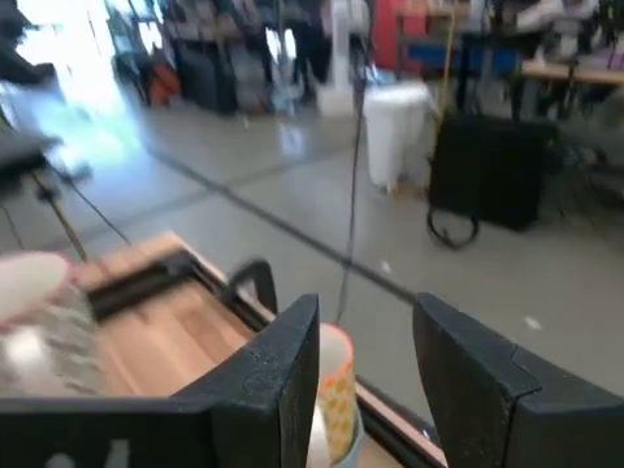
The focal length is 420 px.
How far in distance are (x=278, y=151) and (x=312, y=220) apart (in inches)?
53.48

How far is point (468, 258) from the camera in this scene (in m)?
2.25

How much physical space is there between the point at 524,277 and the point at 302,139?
261.8 cm

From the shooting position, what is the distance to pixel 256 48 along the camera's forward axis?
4742mm

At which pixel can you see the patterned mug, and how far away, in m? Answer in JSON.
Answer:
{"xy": [8, 319], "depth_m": 0.262}

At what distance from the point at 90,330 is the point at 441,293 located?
1.86 metres

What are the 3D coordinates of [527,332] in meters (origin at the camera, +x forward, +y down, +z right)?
(1.740, 0.414, 0.910)

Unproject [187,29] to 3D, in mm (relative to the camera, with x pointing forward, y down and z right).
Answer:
(4642, -2223, -1342)

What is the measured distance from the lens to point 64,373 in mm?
292

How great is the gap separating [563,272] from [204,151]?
306.8cm

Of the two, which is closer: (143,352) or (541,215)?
(143,352)

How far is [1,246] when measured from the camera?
8.589 ft

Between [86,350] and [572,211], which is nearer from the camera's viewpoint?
[86,350]

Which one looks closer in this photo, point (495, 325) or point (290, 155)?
point (495, 325)

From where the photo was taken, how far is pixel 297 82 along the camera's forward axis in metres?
4.95

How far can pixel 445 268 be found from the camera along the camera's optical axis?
85.63 inches

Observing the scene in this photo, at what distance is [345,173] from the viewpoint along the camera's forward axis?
11.028 feet

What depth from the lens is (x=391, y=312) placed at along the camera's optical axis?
1.90m
